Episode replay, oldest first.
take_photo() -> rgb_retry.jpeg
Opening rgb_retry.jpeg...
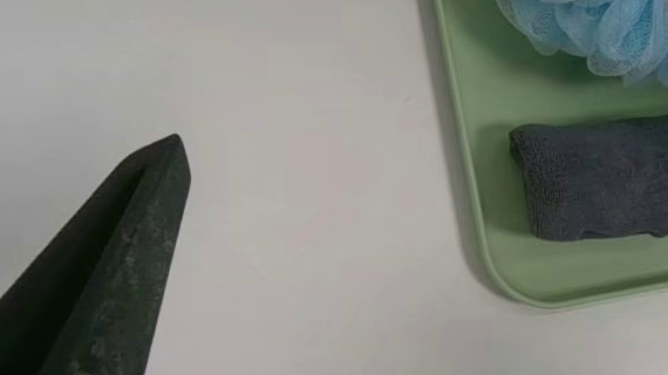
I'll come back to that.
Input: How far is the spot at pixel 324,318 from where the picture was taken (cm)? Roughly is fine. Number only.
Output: 37
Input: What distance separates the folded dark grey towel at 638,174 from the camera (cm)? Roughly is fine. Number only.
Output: 33
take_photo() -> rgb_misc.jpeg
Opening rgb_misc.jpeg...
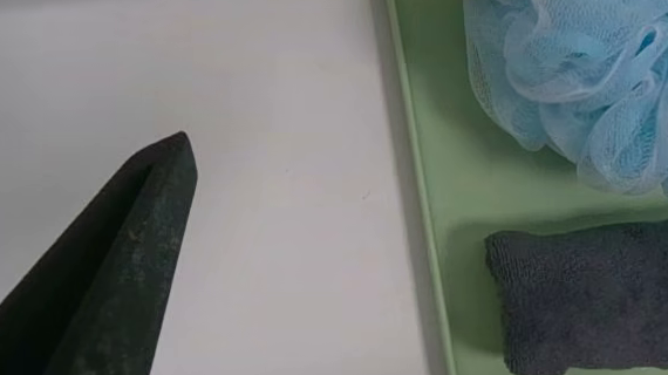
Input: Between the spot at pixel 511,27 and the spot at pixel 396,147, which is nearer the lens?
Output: spot at pixel 511,27
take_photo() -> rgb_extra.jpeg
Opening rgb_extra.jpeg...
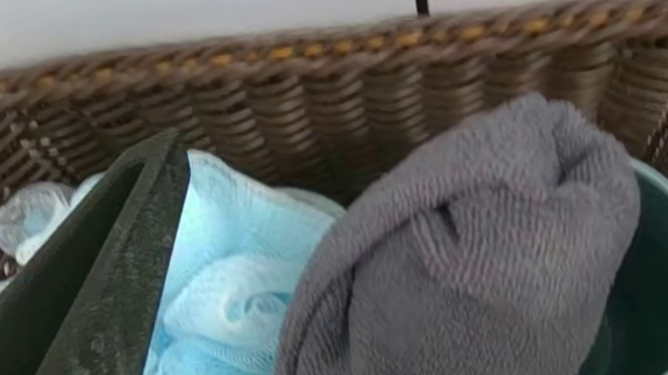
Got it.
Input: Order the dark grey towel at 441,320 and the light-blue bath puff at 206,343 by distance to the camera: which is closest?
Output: dark grey towel
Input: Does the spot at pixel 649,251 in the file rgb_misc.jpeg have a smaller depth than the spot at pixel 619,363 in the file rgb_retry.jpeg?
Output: Yes.
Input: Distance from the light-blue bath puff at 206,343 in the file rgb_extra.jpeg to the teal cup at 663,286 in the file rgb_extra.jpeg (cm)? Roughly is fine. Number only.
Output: 13
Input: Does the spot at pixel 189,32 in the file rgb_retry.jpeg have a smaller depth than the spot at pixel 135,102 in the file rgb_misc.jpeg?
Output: No.
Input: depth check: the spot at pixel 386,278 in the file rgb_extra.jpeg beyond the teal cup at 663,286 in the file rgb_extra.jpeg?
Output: No.
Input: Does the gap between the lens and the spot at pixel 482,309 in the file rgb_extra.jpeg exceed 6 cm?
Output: Yes.
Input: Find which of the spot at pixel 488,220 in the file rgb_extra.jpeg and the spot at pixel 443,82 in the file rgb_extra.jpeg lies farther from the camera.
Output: spot at pixel 443,82 in the file rgb_extra.jpeg
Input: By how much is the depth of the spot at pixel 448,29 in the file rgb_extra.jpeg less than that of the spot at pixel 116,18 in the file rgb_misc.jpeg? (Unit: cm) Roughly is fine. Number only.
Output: 10
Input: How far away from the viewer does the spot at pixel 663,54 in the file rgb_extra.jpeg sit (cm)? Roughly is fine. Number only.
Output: 24
